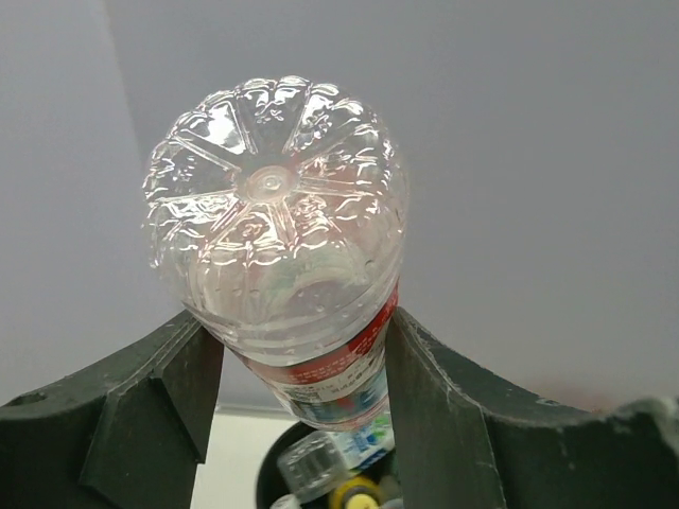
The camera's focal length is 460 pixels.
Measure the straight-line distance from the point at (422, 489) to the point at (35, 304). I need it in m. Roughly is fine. roughly 1.04 metres
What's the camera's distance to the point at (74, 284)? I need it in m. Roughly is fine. roughly 0.87 metres
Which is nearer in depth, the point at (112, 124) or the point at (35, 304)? the point at (112, 124)
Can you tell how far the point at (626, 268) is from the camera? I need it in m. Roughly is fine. roughly 0.76 metres
